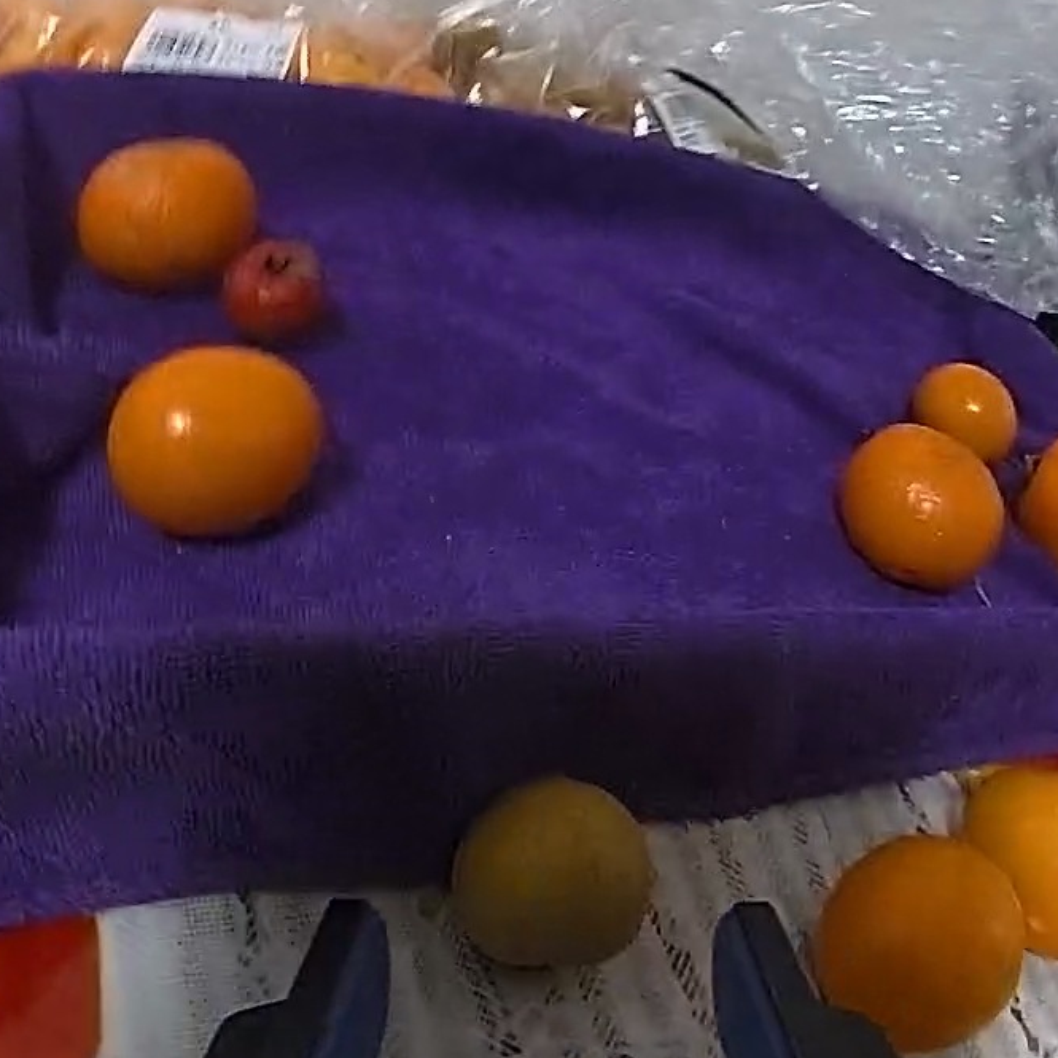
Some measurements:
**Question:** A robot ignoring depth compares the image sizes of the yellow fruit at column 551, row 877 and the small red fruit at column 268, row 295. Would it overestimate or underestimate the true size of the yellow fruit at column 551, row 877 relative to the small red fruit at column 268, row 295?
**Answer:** overestimate

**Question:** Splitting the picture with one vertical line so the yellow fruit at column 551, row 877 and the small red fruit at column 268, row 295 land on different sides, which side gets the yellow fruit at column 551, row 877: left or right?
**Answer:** right

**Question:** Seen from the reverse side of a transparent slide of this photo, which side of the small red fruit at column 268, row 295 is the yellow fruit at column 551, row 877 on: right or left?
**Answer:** left

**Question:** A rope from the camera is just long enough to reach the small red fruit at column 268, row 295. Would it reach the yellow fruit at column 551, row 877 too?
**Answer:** yes

